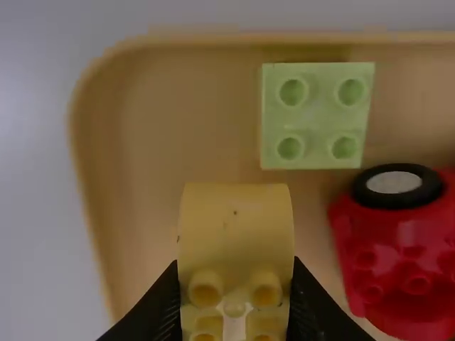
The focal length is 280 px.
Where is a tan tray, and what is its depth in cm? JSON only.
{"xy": [165, 109], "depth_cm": 10.3}
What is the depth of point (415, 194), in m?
0.094
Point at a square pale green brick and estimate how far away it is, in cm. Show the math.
Location: (315, 102)
Edge pixels: (261, 115), (367, 115)
Size in pixels = 367 - 261 = 106 px
Real size ≈ 3.2 cm
Depth = focal length × real size / size in pixels = 280 × 3.2 / 106 = 8.5 cm
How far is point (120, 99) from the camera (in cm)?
10.1
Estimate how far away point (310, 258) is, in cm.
12.6
